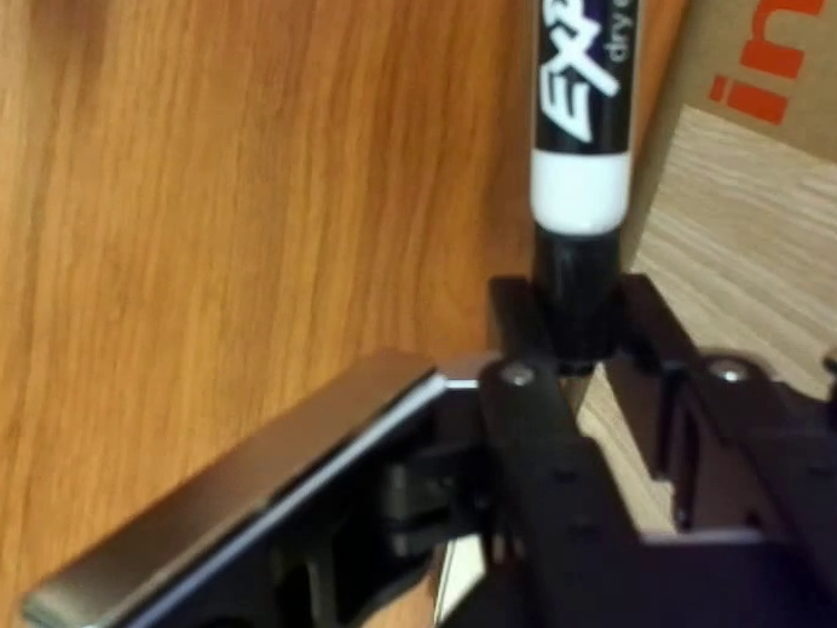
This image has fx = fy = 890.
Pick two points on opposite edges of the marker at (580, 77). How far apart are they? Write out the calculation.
Physical size: about 1.6 cm
Opposite edges: (536, 75), (634, 80)
Size in the image = sqrt((634 - 536)^2 + (80 - 75)^2) = 98 px
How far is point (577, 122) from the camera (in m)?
0.14
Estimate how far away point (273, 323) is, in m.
0.24
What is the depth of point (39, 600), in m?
0.09
